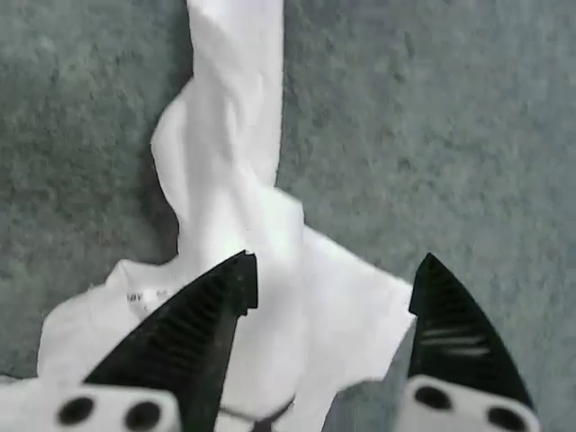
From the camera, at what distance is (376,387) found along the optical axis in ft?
0.914

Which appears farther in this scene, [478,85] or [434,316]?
[478,85]

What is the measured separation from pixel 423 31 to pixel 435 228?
11.6 centimetres

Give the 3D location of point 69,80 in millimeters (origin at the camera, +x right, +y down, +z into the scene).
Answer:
(-104, -64, 200)

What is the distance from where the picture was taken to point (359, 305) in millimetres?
246

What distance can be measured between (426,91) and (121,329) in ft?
0.697

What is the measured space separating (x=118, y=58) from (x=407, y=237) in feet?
0.624

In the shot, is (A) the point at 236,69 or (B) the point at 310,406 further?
(B) the point at 310,406

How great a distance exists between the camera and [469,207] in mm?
262

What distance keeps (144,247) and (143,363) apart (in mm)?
148

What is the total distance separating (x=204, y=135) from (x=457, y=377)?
0.155 metres

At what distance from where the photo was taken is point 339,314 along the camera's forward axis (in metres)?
0.245

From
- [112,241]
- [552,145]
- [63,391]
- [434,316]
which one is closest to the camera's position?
[63,391]

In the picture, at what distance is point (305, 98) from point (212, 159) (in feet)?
0.210

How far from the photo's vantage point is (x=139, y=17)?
199 millimetres

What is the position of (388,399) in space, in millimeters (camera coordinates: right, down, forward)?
(73, 130, 284)

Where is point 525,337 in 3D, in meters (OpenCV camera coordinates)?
(0.172, 0.090, 0.291)

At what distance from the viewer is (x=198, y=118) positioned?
0.200 meters

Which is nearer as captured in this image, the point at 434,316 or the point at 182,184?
the point at 434,316

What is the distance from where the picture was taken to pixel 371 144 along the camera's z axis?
237mm

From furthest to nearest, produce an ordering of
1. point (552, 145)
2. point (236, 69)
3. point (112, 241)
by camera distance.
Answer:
1. point (552, 145)
2. point (112, 241)
3. point (236, 69)

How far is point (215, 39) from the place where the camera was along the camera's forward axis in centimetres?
18.5

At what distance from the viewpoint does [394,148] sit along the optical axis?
24.1cm
